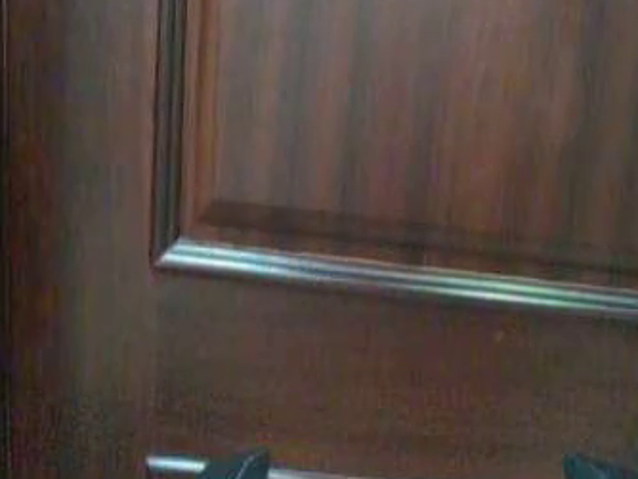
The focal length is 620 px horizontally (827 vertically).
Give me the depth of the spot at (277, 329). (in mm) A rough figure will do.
506 mm
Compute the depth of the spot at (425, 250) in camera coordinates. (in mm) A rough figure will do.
490 mm
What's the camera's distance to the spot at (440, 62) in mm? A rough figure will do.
476 mm
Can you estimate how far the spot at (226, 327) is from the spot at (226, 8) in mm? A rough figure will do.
186 mm
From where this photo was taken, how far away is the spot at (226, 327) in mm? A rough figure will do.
510 mm
